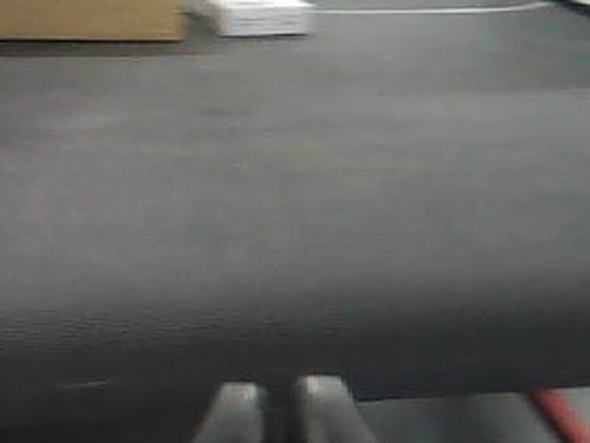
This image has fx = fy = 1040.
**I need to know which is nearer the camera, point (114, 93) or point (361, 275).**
point (361, 275)

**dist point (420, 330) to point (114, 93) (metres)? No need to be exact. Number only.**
0.67

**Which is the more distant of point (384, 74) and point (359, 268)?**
point (384, 74)

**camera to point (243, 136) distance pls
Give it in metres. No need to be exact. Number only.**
1.07

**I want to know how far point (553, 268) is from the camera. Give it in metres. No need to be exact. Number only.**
0.76

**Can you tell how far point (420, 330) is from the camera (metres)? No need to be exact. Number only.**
0.70

